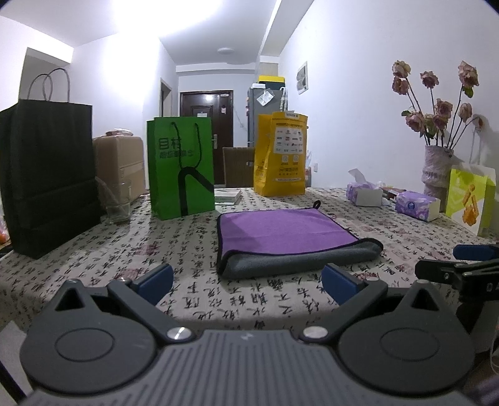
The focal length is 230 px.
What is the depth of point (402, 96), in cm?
88.7
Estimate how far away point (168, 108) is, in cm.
403.3
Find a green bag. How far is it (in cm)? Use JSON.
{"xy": [179, 143], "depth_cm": 56.2}
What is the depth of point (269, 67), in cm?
351.9
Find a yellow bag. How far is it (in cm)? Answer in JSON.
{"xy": [281, 143], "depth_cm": 77.3}
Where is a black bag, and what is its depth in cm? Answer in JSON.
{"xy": [61, 141], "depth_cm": 37.4}
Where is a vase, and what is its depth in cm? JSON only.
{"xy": [435, 176], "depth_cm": 61.8}
